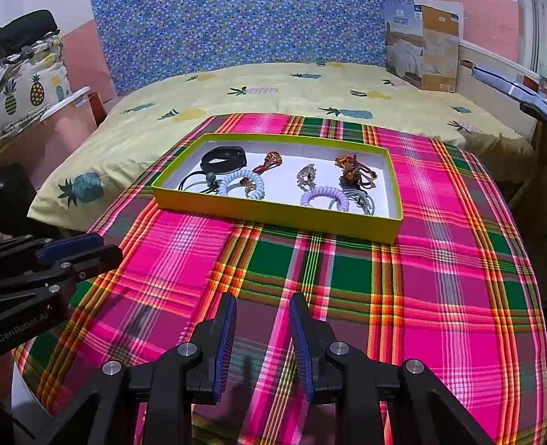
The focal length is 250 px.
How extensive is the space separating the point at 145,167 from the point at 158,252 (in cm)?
41.4

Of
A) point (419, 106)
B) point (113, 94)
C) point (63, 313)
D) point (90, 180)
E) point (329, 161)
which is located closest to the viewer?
point (63, 313)

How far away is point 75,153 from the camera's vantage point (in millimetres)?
641

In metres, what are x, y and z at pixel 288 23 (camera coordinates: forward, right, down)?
(1.116, 0.102, -1.148)

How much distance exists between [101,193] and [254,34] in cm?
121.0

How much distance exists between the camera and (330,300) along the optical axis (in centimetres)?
20.0

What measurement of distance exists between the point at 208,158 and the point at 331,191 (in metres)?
0.192

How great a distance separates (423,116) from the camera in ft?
2.396

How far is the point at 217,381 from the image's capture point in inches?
2.53

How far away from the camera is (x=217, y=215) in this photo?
0.904ft

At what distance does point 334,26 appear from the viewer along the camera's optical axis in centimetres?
114.2

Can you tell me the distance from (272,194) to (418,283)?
0.622 ft

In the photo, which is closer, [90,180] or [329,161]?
[329,161]

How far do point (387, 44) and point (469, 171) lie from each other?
1.417m

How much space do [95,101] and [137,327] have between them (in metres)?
1.450

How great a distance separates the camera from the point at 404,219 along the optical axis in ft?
0.864

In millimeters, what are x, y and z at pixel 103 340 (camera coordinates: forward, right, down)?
(170, -152, 104)

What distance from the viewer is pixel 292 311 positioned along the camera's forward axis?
0.354 ft

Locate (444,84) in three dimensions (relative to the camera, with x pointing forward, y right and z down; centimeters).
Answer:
(105.0, 100.1, -82.0)

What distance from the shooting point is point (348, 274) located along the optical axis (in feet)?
0.715

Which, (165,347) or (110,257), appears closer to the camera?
(110,257)

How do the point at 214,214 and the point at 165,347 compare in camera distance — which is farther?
the point at 214,214

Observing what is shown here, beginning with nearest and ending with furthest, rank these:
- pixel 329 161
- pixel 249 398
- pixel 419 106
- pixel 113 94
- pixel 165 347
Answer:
1. pixel 249 398
2. pixel 165 347
3. pixel 329 161
4. pixel 419 106
5. pixel 113 94
